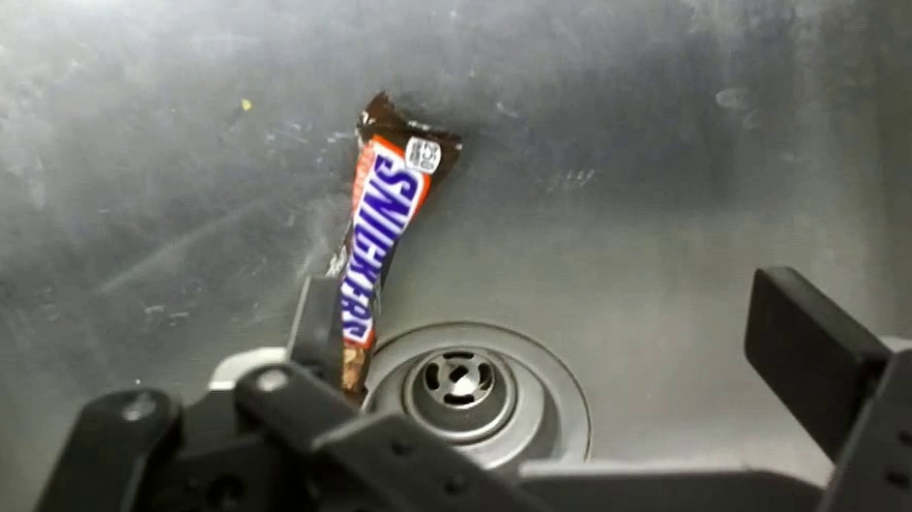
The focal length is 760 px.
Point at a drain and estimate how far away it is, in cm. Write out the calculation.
Position in the image: (467, 377)
Edges: (386, 344), (588, 442)
Apparent span = sqrt((588 - 386)^2 + (442 - 344)^2) = 225 px
True span ≈ 10.1 cm
Depth = focal length * true span / apparent span = 760 * 10.1 / 225 = 34.1 cm
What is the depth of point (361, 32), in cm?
27.3
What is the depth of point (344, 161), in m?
0.289
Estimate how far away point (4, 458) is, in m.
0.315
